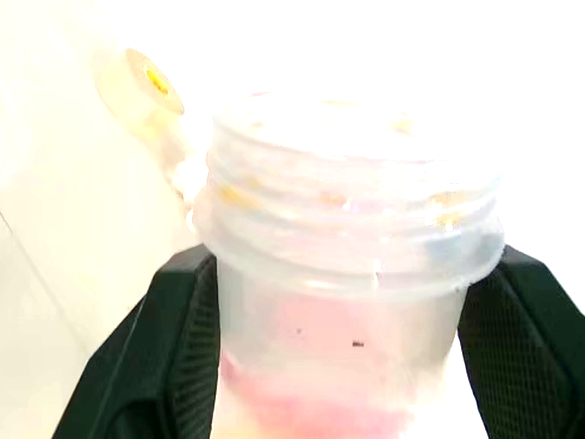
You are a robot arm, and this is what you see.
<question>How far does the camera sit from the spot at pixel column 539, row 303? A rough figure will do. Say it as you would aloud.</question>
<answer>seven centimetres</answer>
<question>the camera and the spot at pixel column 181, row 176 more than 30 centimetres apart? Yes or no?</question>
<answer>yes</answer>
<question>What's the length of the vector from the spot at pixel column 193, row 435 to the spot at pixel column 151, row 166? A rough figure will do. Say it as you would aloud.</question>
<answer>forty-seven centimetres</answer>
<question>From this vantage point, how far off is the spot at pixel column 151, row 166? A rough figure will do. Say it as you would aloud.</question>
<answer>fifty-one centimetres</answer>
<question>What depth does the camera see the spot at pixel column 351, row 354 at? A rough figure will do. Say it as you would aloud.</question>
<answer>eight centimetres</answer>
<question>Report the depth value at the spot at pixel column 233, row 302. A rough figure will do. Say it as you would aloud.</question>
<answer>eight centimetres</answer>
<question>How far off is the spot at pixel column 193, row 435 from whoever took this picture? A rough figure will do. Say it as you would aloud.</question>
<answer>seven centimetres</answer>
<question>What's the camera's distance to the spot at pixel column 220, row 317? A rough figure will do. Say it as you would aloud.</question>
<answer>eight centimetres</answer>
